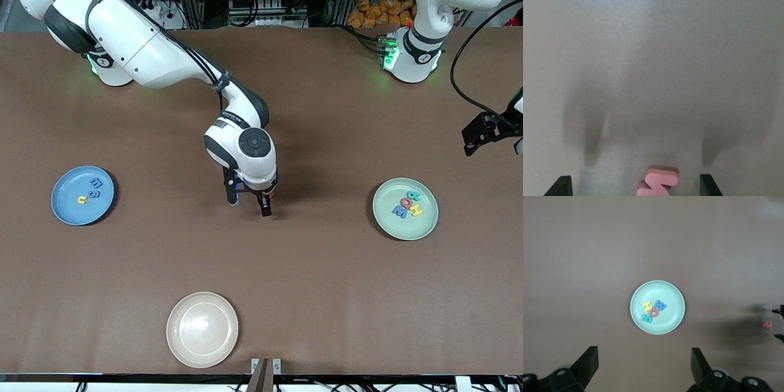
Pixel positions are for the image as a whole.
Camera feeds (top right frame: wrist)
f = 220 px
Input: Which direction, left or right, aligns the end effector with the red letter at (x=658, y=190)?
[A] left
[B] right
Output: [B] right
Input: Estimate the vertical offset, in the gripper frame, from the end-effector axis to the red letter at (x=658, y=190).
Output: 12 mm down
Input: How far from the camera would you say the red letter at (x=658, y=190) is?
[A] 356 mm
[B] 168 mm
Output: [B] 168 mm
